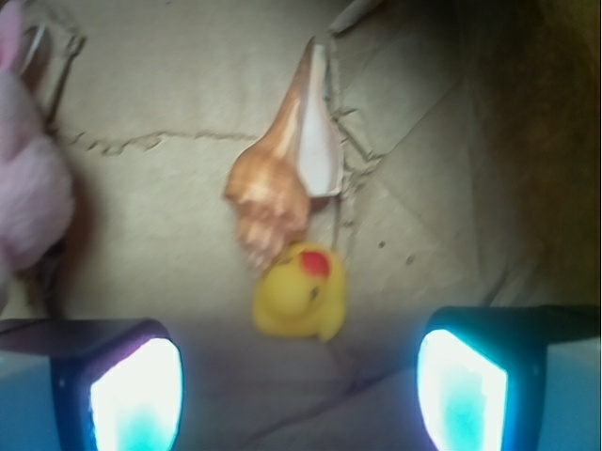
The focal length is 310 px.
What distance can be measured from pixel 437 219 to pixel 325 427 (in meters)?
0.087

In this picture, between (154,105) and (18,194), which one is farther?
(154,105)

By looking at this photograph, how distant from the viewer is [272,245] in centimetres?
9.1

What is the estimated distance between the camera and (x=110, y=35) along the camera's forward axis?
0.356 feet

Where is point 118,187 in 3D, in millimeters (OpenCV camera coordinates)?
(-60, -15, 109)

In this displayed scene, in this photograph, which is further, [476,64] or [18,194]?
[476,64]

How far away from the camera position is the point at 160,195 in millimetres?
110

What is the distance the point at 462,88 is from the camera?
0.112m

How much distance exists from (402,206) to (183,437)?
115mm

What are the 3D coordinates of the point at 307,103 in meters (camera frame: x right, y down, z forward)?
(0.007, -0.041, 0.100)

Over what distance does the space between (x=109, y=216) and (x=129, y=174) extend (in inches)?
0.65

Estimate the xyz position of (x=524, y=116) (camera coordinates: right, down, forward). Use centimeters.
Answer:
(8.7, -4.2, 10.6)

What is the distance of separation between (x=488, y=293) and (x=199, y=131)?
0.123 m

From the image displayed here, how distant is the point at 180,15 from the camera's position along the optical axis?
11.1 cm

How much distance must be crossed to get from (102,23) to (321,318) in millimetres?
133

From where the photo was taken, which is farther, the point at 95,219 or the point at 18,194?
the point at 95,219

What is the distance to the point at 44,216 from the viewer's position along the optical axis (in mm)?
78

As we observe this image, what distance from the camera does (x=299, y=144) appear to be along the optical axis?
3.75 inches

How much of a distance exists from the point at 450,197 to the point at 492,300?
0.042 meters

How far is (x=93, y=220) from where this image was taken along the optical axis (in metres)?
0.107

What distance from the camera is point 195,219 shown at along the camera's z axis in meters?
0.111
